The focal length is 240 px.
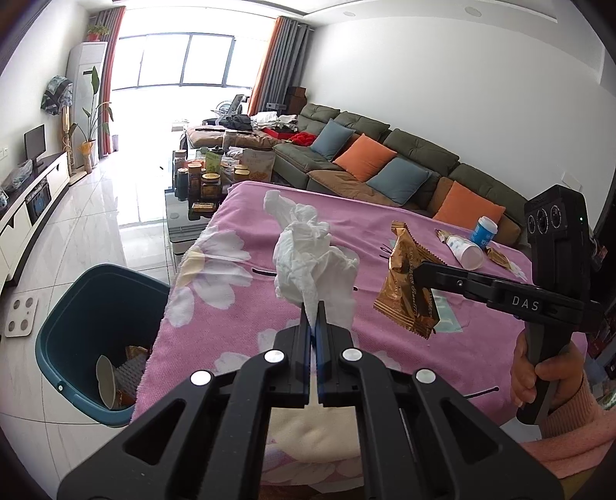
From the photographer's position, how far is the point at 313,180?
1.704 metres

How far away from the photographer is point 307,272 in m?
0.123

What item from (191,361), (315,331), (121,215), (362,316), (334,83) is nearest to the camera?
(315,331)

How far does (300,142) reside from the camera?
7.427ft

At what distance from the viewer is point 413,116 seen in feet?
5.680

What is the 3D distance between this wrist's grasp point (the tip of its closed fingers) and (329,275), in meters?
0.022

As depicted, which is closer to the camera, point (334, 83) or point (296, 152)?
point (296, 152)

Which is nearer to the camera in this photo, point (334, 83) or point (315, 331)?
point (315, 331)

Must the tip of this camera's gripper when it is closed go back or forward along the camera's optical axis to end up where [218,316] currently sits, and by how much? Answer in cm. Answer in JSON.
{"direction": "forward", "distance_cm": 6.7}

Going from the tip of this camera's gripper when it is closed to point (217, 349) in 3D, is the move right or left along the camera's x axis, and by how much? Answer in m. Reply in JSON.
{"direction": "left", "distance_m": 0.077}

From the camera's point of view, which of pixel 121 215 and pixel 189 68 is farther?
pixel 189 68

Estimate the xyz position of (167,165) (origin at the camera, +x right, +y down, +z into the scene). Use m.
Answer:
(-0.959, -0.547, 1.301)

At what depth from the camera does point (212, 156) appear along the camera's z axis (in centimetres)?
105.3

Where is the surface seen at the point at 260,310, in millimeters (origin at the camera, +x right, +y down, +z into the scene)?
(-49, 60, 218)

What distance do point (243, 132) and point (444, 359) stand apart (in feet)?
8.508

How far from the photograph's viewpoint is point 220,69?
3.276 m

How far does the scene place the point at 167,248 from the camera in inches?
48.99

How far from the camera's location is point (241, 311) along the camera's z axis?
0.210 metres

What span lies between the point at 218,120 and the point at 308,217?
3.191 m

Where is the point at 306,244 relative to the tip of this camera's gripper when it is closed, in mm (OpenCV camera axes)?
(-3, -37, 9)

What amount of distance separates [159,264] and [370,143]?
1.751 metres

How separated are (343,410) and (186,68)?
497.0 centimetres

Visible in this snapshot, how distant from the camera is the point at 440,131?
1560mm

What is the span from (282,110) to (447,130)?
2.329 metres

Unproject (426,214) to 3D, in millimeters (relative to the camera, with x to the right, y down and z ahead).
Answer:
(770, -220, 1444)

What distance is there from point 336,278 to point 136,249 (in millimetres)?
1494

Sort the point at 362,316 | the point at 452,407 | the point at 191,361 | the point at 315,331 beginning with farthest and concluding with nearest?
the point at 362,316
the point at 191,361
the point at 315,331
the point at 452,407
